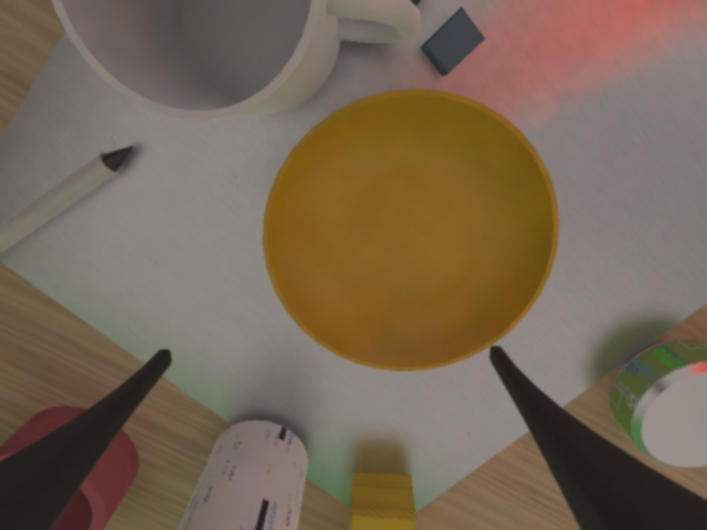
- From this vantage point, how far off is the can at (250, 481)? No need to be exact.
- approx. 0.27 m
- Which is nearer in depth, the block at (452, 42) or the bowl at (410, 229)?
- the block
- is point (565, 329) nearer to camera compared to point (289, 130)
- no
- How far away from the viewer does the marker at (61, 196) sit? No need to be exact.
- approx. 0.26 m
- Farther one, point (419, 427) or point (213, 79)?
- point (419, 427)
